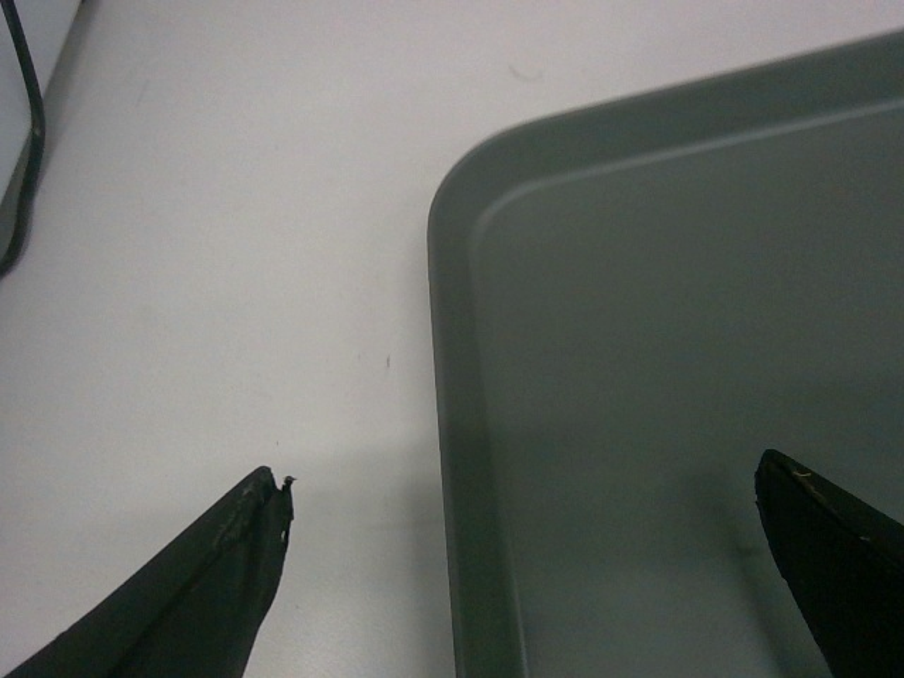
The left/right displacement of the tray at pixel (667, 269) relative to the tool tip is 46 millimeters right.
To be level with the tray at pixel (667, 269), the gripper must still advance 63 millimeters.
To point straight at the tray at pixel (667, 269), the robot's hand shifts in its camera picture up.
